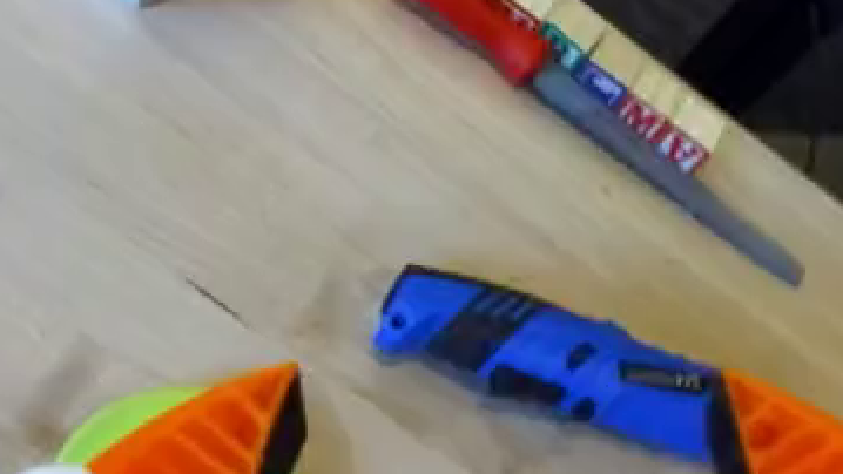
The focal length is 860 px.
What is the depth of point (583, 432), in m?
0.414
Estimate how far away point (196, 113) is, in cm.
39.8
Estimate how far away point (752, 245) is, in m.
0.508
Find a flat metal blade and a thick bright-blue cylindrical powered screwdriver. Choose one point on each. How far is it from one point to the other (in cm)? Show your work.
Flat metal blade: pixel (644, 156), depth ≈ 49.6 cm
Thick bright-blue cylindrical powered screwdriver: pixel (545, 364), depth ≈ 37.8 cm
Offset in the image plane ≈ 13.5 cm
Depth offset = 49.6 - 37.8 = 11.8 cm
Distance = sqrt(offset in the image plane^2 + depth offset^2) = sqrt(13.5^2 + 11.8^2) = 17.9 cm
